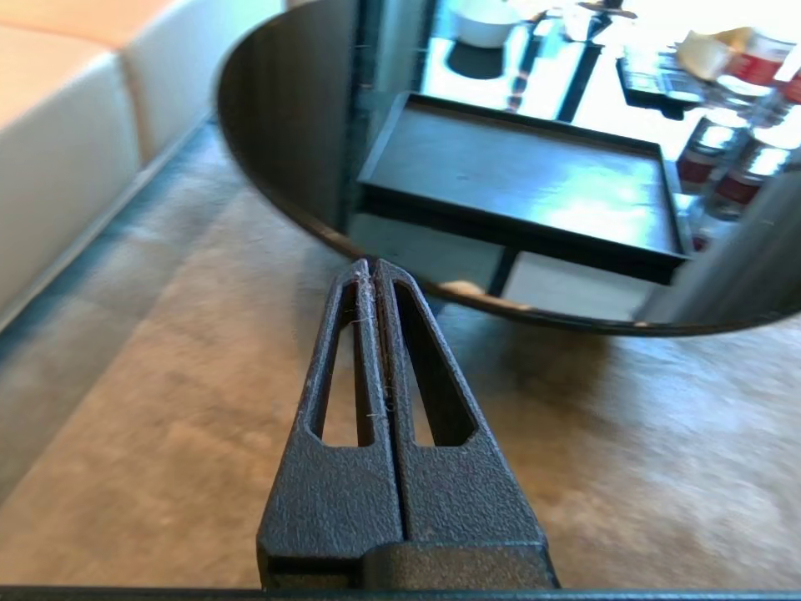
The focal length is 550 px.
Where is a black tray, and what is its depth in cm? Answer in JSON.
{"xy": [552, 189], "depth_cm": 65.5}
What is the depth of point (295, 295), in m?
1.120
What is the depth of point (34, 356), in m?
0.990
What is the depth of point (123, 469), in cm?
84.5
